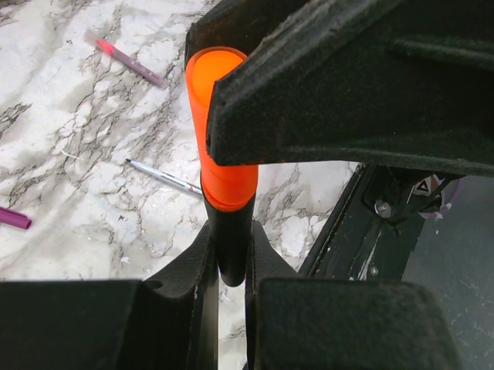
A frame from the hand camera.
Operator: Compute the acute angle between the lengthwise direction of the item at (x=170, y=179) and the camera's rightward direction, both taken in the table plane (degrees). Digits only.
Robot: 18
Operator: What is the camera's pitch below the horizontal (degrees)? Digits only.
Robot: 62
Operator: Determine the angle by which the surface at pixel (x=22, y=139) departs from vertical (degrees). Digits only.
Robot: 90
